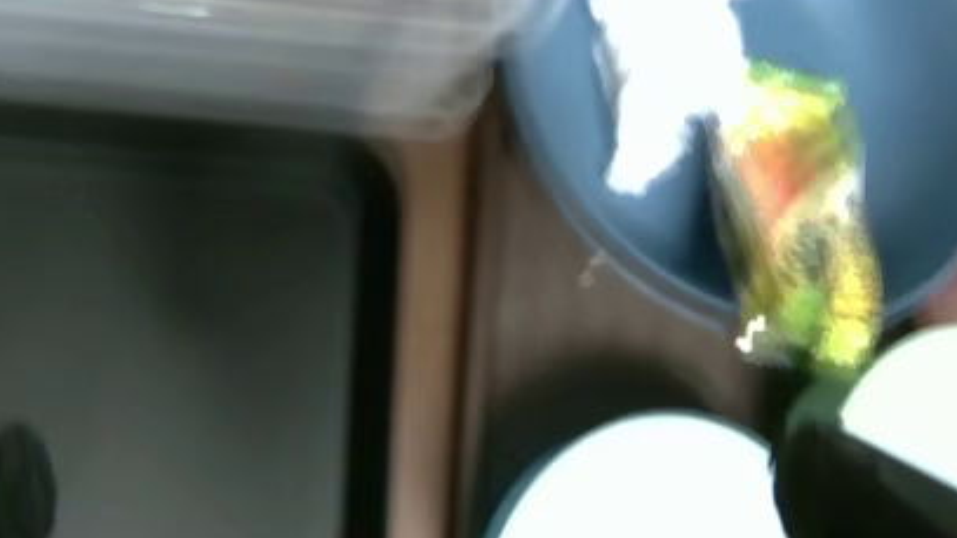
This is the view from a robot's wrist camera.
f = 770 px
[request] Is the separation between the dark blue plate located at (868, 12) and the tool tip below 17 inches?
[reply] yes
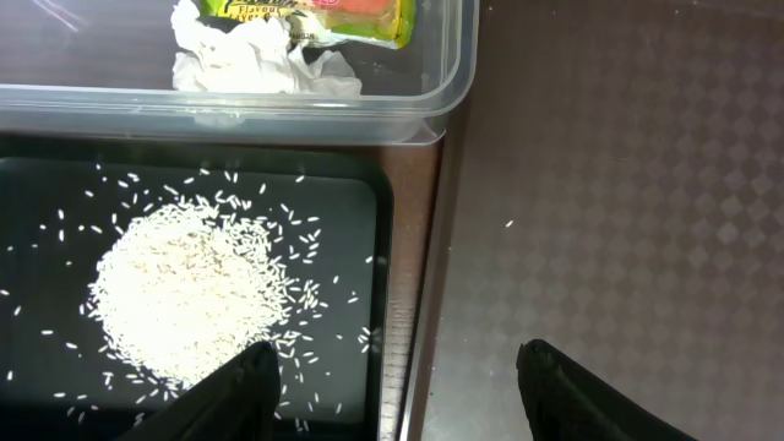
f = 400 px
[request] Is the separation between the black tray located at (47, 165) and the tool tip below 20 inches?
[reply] yes
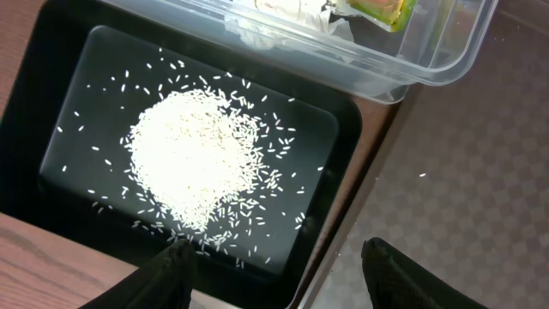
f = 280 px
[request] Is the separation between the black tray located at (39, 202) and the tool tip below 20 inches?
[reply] yes
